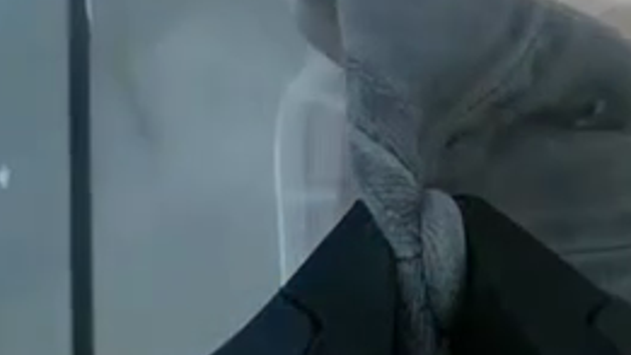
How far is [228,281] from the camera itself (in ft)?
4.84

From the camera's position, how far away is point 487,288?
3.11 inches

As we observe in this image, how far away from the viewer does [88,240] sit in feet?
5.58

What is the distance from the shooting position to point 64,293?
68.37 inches

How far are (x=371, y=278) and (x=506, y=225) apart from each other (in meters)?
0.02

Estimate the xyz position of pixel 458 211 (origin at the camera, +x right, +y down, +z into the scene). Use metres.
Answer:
(0.018, 0.004, 0.097)

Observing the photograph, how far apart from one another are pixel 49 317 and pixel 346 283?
1795mm

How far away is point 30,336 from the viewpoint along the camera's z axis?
5.853ft

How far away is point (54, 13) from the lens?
1.84 m

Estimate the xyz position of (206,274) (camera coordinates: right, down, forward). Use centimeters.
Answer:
(-20.1, 17.7, 150.5)

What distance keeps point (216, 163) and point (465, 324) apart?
4.753ft

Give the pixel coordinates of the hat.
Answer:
(612, 208)

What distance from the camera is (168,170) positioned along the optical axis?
1.59 meters

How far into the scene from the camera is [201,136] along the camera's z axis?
1550 millimetres

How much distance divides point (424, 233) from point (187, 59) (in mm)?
1544
